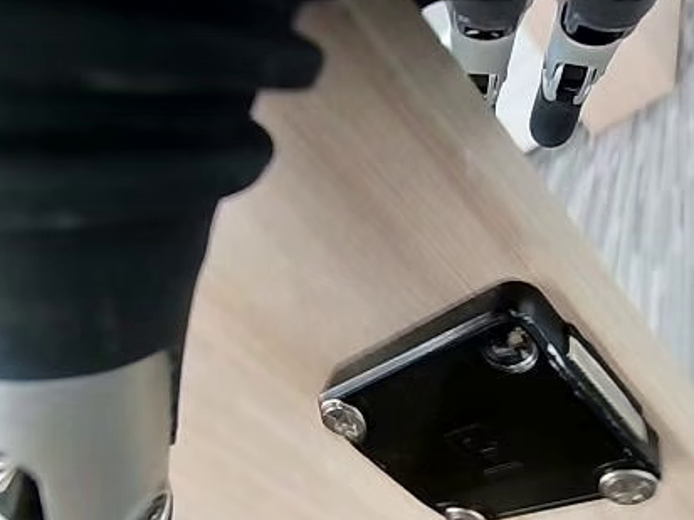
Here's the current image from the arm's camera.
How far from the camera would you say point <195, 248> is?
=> roughly 6.7 cm
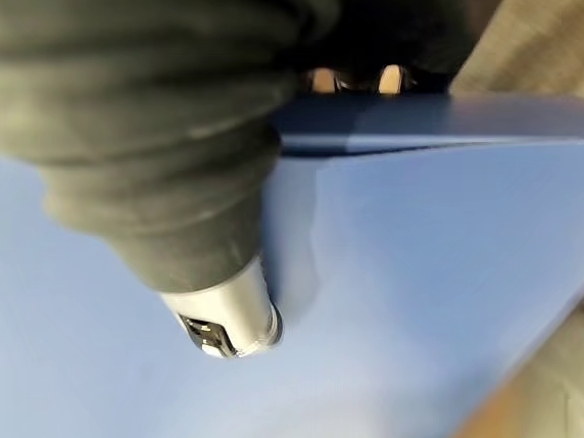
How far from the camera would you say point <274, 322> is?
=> roughly 13.3 cm
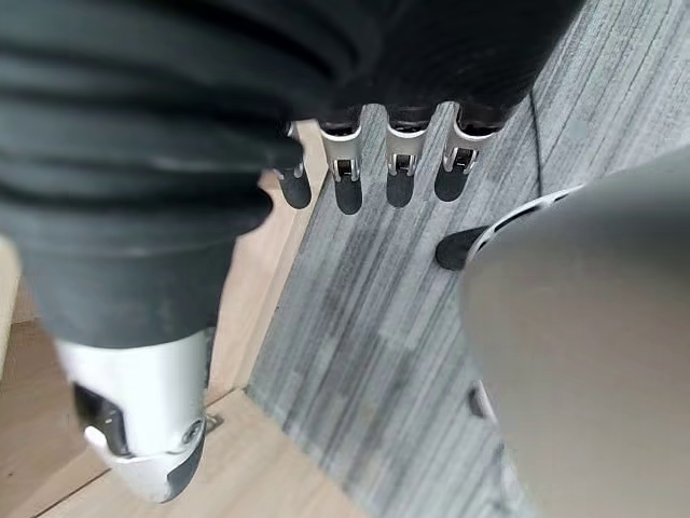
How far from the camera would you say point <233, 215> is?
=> roughly 6.1 cm
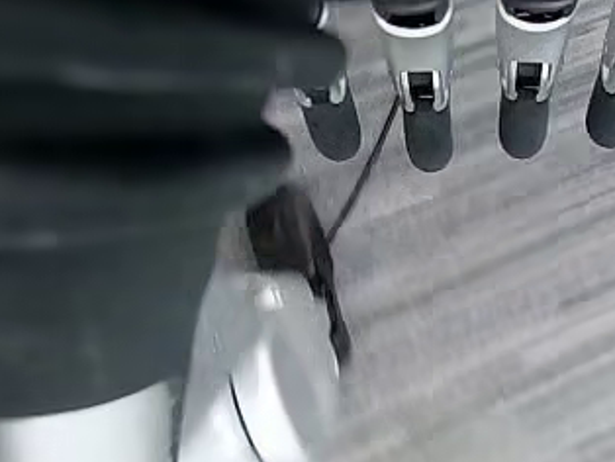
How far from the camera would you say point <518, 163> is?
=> roughly 65.0 cm
